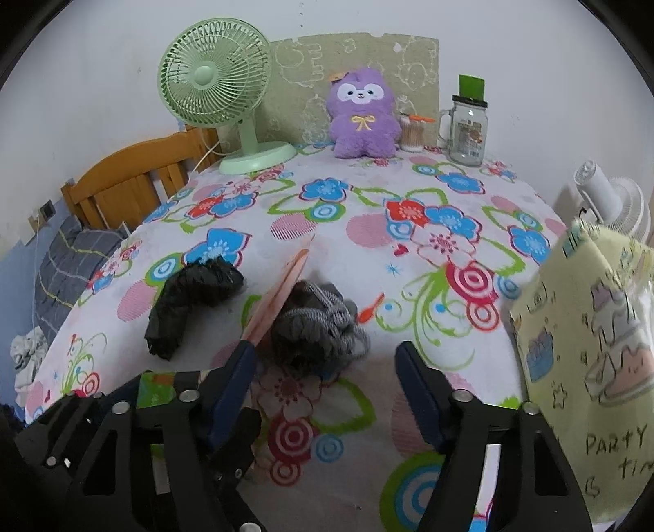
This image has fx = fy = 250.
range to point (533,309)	12 cm
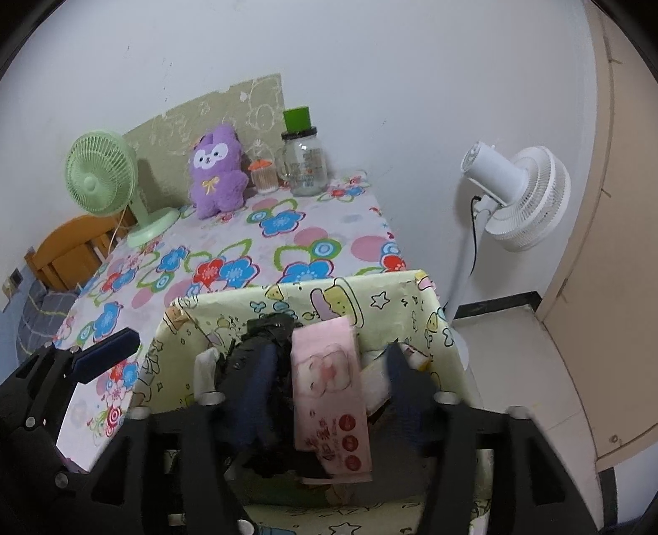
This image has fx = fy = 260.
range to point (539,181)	40 cm
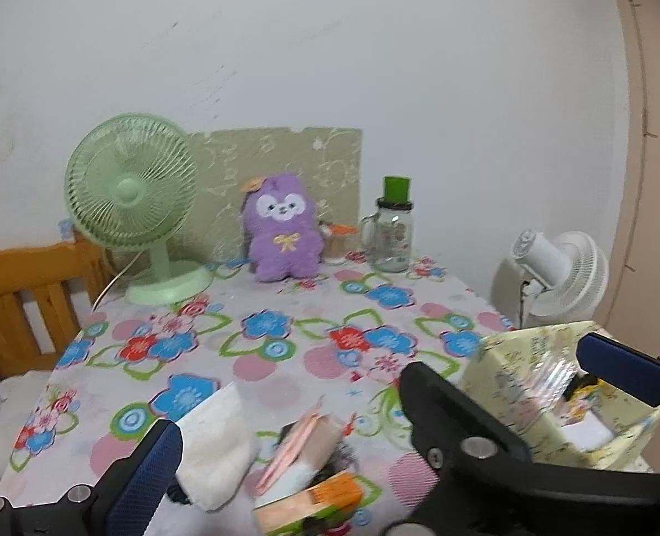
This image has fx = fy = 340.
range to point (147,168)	42 cm
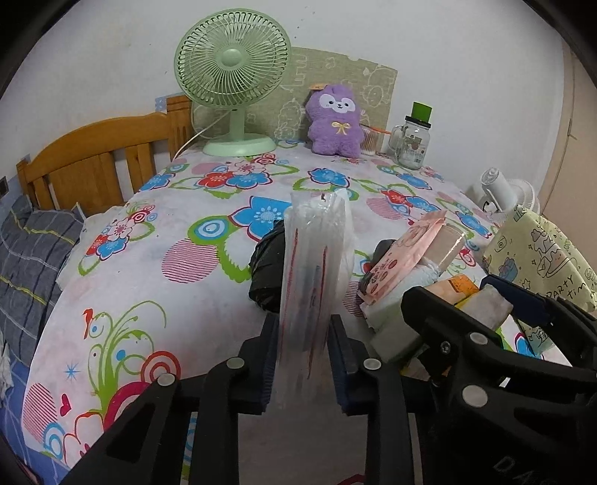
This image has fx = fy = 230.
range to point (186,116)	46 cm
